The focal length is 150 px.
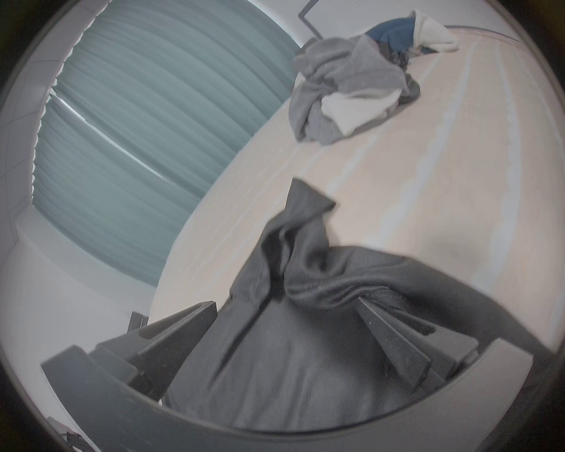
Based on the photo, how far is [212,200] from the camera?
2.221 ft

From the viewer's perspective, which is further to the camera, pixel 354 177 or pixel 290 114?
pixel 290 114

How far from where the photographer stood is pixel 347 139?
0.622 feet

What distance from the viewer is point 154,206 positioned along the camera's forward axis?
1.228 m

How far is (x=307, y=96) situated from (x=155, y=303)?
1.090 meters

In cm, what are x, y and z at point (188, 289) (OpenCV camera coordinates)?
(-24.2, 16.3, 33.8)

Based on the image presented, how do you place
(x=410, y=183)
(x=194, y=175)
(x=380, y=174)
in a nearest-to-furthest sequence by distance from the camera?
(x=410, y=183) < (x=380, y=174) < (x=194, y=175)

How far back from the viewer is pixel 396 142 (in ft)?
0.417

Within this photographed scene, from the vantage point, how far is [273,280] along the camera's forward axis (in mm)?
136

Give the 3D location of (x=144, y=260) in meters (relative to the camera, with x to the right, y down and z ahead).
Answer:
(-1.742, 0.438, 1.498)

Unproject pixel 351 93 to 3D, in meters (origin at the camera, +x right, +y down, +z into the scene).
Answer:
(0.089, -0.170, 0.147)

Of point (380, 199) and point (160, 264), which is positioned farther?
point (160, 264)

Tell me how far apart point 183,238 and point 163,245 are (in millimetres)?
1061

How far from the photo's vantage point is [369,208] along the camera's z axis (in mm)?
120

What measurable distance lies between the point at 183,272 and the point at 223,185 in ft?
1.366

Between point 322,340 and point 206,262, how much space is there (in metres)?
0.314

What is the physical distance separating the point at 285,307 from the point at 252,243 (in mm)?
122

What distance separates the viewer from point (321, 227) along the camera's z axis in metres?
0.128

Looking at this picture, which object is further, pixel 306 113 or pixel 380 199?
pixel 306 113

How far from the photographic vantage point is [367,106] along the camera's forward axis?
14.7cm

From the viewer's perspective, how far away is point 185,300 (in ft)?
1.034

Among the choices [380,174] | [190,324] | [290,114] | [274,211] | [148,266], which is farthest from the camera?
[148,266]

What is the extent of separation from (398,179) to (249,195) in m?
0.288
